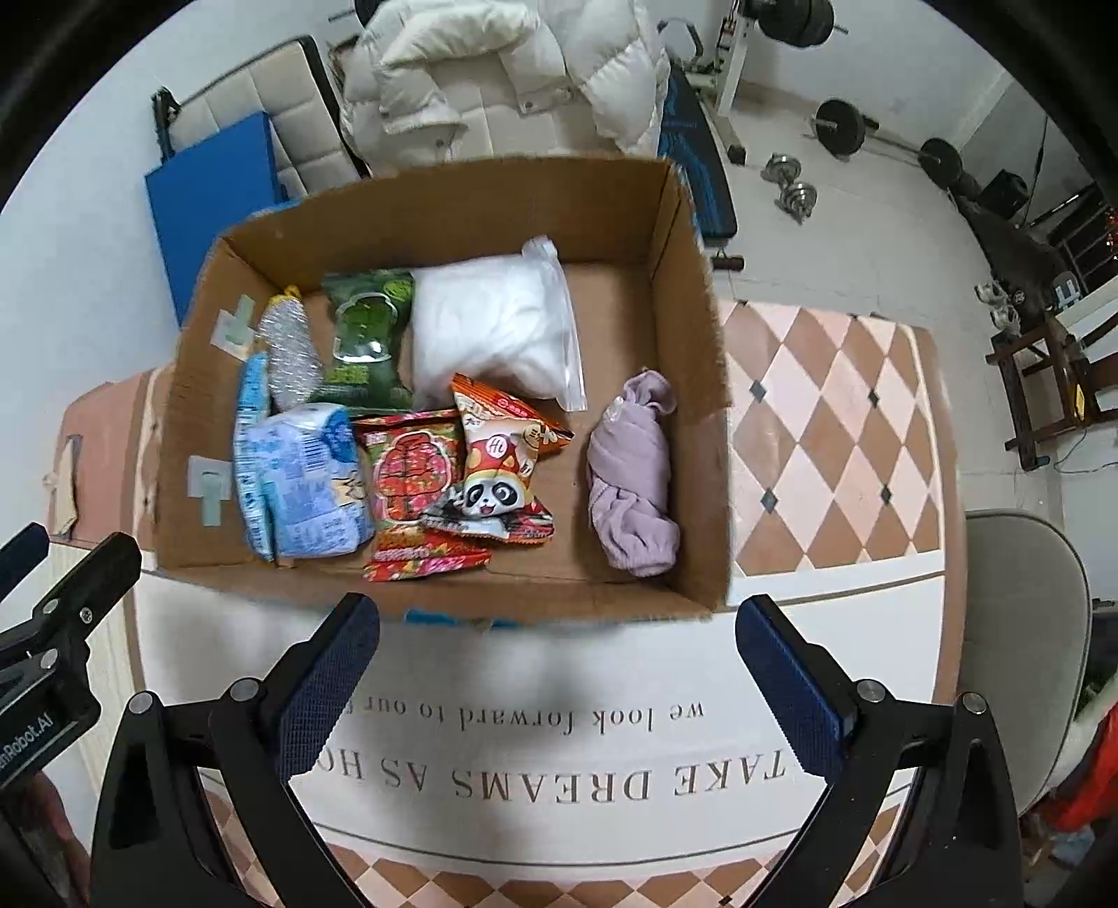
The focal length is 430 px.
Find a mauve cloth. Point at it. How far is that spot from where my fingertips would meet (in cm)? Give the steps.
Where the fingertips would meet: at (560, 593), depth: about 12.9 cm
Mauve cloth: at (627, 455), depth: about 24.3 cm
Ahead = object depth - fingertip depth = 24.3 - 12.9 = 11.4 cm
Right of the fingertips: about 3.9 cm
Down from the fingertips: about -4.7 cm
Distance = sqrt(ahead^2 + right^2 + down^2) = sqrt(11.4^2 + 3.9^2 + (-4.7)^2) = 12.9 cm
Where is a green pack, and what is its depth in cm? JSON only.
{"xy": [370, 304], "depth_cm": 26.8}
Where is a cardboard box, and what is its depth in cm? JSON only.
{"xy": [615, 218], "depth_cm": 25.9}
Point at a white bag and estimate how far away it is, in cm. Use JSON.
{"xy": [495, 320], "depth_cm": 24.1}
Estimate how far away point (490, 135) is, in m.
0.652
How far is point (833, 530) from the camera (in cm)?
28.3
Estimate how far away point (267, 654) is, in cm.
28.0
